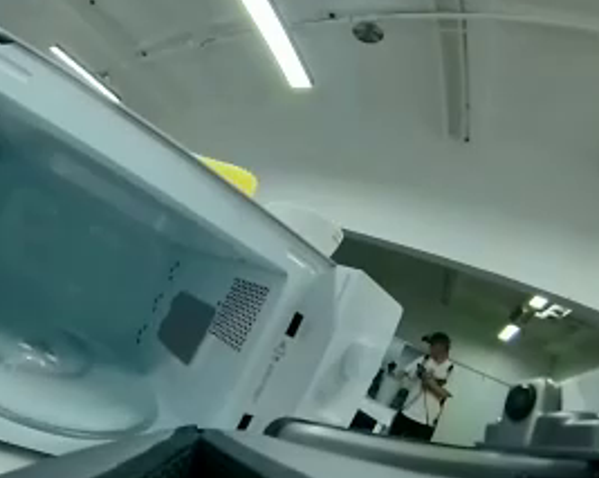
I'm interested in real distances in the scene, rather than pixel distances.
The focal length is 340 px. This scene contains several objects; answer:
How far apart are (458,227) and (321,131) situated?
181.4 centimetres

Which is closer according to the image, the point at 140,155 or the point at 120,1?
the point at 140,155

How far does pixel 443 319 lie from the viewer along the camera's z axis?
501.5cm

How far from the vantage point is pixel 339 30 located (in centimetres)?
300.4

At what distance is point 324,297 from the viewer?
316mm

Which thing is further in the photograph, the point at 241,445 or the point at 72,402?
the point at 72,402

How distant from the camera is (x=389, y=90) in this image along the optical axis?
3.438m

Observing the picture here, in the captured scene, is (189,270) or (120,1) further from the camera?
(120,1)

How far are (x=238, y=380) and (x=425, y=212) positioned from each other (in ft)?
11.020

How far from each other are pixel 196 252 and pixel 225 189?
7.99 inches

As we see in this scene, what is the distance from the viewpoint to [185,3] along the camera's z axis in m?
3.156

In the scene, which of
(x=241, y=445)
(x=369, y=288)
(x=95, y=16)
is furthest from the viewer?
(x=95, y=16)

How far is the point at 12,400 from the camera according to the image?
0.480ft

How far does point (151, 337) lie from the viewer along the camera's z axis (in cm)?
40.1

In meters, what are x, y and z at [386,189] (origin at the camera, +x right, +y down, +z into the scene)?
(0.891, -0.497, 3.534)

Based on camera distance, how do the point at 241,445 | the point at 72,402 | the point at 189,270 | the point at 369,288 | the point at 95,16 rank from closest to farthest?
the point at 241,445, the point at 72,402, the point at 369,288, the point at 189,270, the point at 95,16

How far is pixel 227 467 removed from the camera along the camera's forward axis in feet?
0.289

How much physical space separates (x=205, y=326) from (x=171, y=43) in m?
4.567

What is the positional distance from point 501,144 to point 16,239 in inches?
154.15

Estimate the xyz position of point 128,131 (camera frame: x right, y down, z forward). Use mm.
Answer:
(-105, -71, 192)

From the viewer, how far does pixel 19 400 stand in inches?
5.95

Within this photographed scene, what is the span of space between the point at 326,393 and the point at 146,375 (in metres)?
0.208

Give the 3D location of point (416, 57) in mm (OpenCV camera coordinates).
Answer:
(1113, -1623, 2978)
